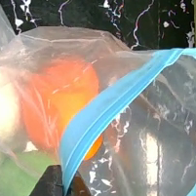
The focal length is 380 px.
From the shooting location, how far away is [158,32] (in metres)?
0.448

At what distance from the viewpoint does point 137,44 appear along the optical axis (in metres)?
0.440

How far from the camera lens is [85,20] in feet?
1.361

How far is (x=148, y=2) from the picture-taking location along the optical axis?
43.9cm

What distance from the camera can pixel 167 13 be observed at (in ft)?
1.471

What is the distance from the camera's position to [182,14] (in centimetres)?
45.6

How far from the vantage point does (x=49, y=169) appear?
0.461 ft

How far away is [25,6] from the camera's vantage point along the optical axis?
1.282 ft
